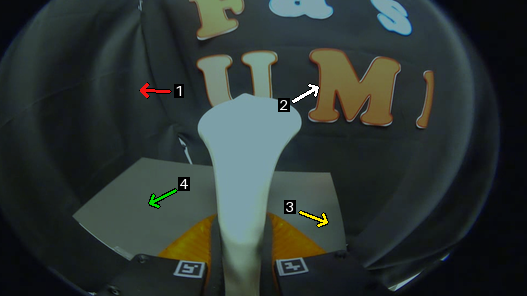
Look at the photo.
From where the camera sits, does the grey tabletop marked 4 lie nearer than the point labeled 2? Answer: Yes.
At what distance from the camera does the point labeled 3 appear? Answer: 24.6 cm, roughly.
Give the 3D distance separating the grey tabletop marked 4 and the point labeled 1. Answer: 67.3 cm
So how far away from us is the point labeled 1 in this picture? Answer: Maybe 65.1 cm.
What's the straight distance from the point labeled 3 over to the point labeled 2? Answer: ~53.2 cm
